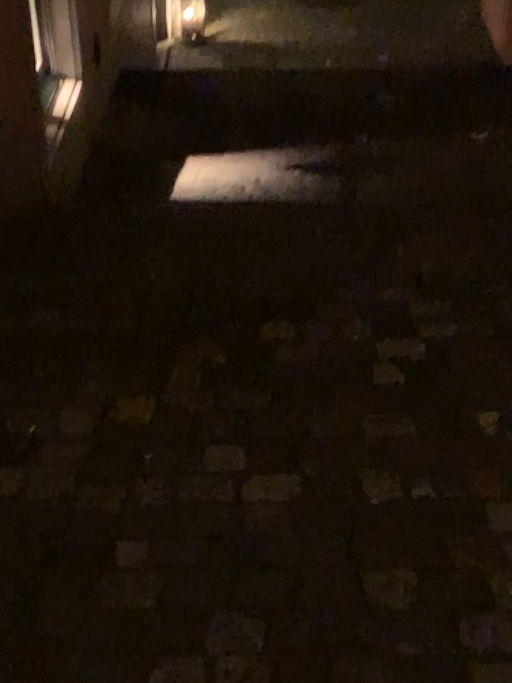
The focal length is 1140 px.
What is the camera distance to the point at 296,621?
177 centimetres

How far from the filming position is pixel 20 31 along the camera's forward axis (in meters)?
3.78

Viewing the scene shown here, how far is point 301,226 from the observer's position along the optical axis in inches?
125

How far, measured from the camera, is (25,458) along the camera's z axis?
217 cm

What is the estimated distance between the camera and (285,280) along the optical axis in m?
2.87

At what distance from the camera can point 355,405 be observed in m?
2.35

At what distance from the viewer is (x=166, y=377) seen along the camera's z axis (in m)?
2.45

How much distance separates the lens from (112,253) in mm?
3055

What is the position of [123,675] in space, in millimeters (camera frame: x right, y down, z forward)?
(-194, 487, 1676)

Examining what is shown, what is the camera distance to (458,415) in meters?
2.30

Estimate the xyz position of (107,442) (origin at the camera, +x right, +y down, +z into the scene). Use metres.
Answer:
(-0.29, 0.20, 2.23)
